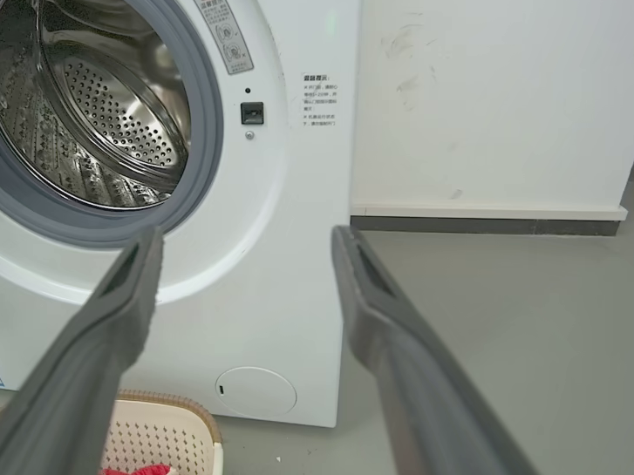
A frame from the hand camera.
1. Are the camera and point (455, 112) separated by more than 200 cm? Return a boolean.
false
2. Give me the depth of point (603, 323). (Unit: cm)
Approximately 89.4 cm.
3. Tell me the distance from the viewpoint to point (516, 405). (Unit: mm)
Estimated at 732 mm.
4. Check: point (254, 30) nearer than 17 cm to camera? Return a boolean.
false
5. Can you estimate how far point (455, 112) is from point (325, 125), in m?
Straight line: 0.683 m.
